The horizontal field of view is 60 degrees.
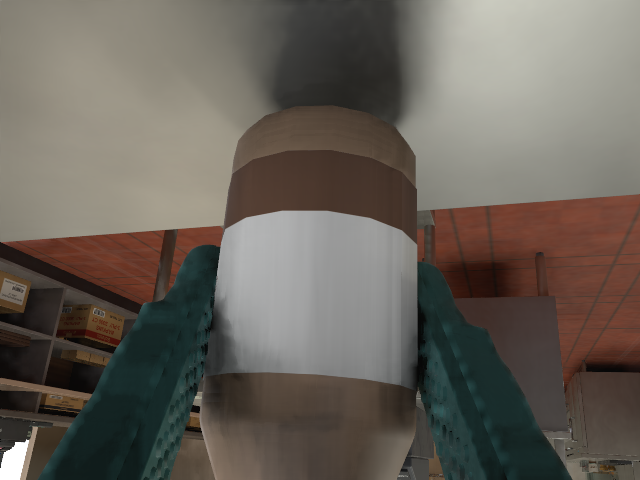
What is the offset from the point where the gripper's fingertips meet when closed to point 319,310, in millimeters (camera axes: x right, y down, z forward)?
(2, 3, -51)

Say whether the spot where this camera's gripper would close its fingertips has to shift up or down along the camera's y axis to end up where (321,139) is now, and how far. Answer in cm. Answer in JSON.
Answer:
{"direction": "up", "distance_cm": 3.6}

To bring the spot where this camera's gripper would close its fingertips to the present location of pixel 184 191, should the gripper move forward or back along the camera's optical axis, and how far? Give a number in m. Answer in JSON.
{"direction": "forward", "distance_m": 0.042}

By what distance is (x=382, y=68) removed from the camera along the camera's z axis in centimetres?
13.7

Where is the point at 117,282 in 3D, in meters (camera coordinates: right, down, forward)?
(-1.402, 0.294, 3.842)

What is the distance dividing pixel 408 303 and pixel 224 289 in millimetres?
43

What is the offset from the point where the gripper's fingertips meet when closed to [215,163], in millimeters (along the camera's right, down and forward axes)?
(-34, -38, 20)

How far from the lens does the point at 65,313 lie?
398.8 centimetres

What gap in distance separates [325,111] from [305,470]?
0.267 feet

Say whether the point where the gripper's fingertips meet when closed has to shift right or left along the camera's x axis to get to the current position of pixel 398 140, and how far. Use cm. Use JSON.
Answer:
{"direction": "right", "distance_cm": 2.2}

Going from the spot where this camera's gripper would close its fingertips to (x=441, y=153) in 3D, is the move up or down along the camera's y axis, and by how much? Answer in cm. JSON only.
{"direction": "up", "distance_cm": 3.9}

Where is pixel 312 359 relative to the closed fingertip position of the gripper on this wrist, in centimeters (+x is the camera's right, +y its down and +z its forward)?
(0.0, 1.3, -5.5)

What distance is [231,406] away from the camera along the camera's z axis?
0.378ft

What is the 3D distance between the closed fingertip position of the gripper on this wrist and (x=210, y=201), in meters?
0.069

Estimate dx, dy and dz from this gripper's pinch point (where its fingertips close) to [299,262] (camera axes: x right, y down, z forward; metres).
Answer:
(-0.003, -0.007, -0.047)

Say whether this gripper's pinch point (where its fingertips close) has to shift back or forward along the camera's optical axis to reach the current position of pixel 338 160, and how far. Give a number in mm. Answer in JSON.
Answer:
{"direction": "back", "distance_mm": 38}

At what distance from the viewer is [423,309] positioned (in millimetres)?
138

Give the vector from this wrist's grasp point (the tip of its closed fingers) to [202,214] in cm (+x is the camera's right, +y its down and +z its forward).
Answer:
(-4.7, -2.2, 6.1)

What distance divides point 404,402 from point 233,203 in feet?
0.206

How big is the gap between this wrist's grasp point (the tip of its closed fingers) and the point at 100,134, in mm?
81
